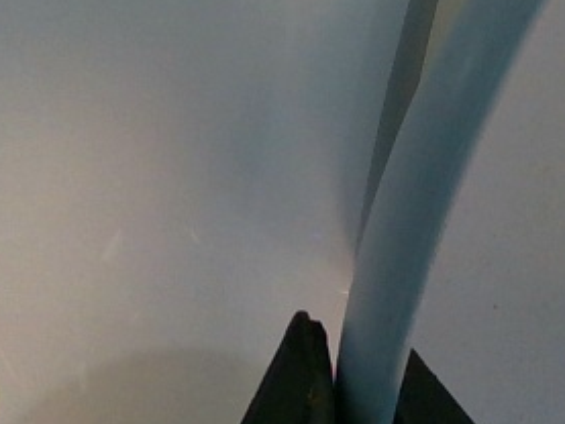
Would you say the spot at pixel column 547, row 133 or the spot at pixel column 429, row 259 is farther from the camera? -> spot at pixel column 547, row 133
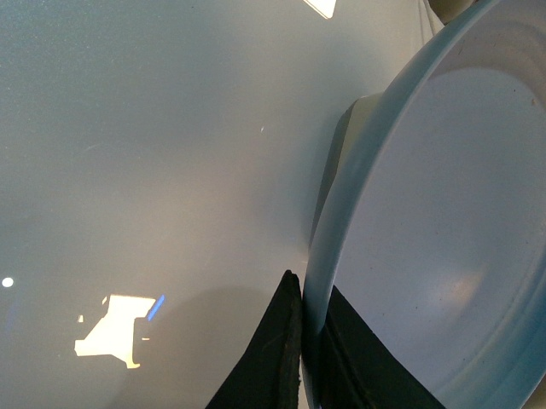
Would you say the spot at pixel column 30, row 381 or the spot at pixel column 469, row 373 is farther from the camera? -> spot at pixel column 30, row 381
